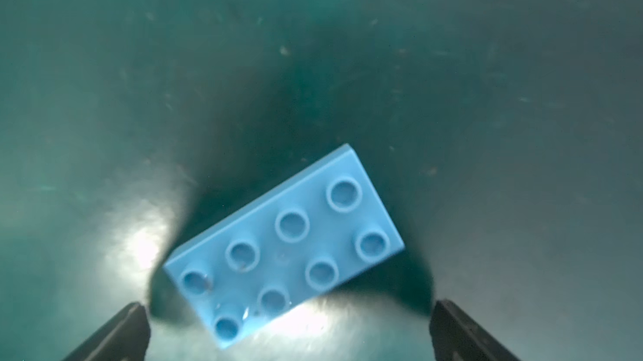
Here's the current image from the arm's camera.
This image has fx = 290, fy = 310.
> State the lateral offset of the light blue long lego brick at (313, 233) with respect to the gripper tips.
0.9cm right.
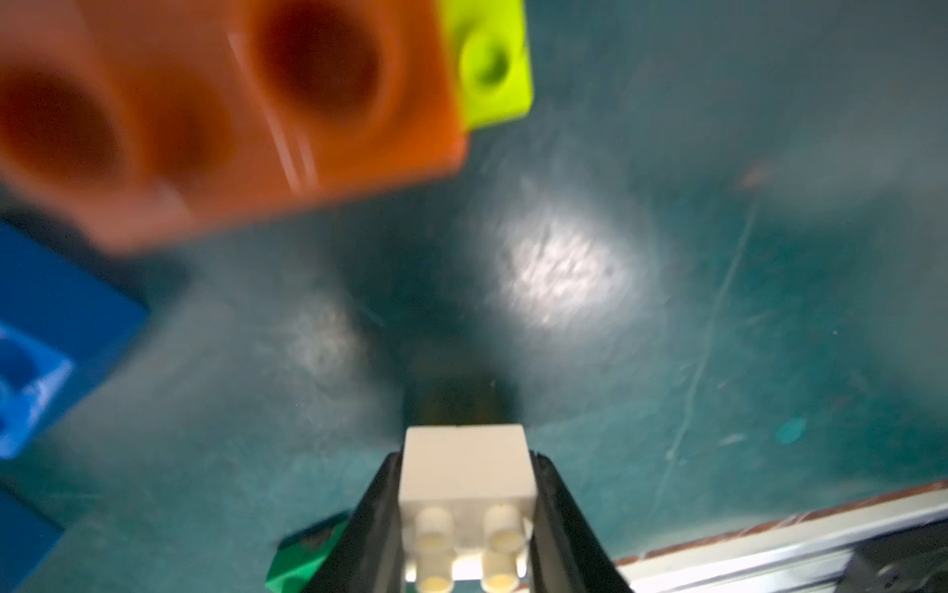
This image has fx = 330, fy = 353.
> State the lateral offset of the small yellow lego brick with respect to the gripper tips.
0.3cm right.
